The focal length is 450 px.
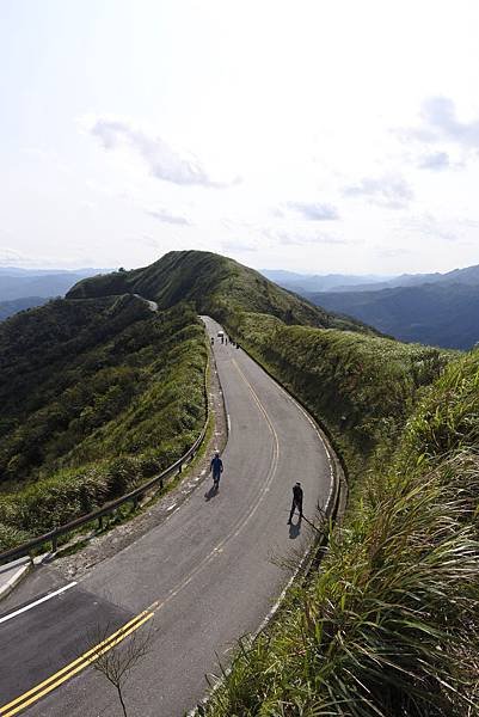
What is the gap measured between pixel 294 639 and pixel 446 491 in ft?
10.3

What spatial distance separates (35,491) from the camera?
1898 centimetres

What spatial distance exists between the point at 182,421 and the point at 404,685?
2365 centimetres

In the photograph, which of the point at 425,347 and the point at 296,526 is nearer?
the point at 296,526

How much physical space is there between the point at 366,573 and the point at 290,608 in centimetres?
521

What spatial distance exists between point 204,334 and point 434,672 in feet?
183

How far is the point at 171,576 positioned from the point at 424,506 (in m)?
9.62

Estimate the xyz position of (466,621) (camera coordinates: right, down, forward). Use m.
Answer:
(2.64, 3.06, 5.28)

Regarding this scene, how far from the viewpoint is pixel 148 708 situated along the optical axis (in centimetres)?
920

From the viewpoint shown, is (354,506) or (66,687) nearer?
(66,687)

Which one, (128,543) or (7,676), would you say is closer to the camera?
(7,676)

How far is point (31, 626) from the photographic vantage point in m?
11.3

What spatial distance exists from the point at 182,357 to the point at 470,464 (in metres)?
39.0

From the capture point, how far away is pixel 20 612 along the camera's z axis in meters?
11.8

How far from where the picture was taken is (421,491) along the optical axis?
715 centimetres

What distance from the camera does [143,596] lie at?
1260 cm

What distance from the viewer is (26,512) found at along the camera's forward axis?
1747 centimetres

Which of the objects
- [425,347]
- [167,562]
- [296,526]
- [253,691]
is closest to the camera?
[253,691]

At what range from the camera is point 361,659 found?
18.0ft

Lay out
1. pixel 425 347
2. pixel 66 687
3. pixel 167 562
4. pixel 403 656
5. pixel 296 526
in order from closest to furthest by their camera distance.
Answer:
pixel 403 656 < pixel 66 687 < pixel 167 562 < pixel 296 526 < pixel 425 347

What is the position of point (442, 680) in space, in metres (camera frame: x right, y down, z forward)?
(2.18, 3.46, 4.89)

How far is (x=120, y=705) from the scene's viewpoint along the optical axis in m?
9.21

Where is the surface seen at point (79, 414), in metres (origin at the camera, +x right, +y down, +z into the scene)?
(-15.67, 5.44, 44.50)
